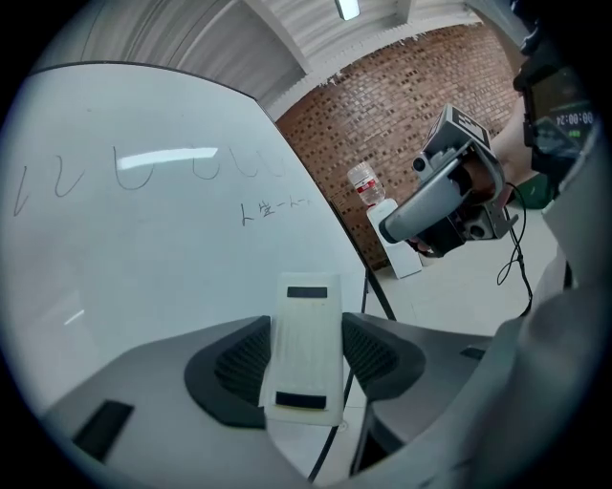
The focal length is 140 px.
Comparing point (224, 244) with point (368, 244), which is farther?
point (368, 244)

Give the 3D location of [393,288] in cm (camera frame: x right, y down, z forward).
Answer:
(99.2, 53.0, 143.1)

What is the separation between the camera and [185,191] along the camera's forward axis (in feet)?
0.49

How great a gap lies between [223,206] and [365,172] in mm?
1429

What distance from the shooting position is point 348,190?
1.66 meters

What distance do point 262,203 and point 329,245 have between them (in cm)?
21.8

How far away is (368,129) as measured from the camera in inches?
51.90

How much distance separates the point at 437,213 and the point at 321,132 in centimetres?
189.1

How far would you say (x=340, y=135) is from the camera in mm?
1437

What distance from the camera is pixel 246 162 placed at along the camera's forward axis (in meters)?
0.26

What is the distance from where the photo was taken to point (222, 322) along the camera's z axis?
0.13 meters

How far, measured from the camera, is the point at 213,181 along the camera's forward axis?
190 mm

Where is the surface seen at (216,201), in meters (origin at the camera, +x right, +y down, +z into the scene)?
(-0.126, -0.058, 0.184)

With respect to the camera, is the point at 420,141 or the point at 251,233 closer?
the point at 251,233

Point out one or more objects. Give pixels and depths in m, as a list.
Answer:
- white eraser [306,348]: 0.087 m

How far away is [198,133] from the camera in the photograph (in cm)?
19.1

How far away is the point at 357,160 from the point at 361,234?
0.91m

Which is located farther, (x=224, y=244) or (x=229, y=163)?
(x=229, y=163)
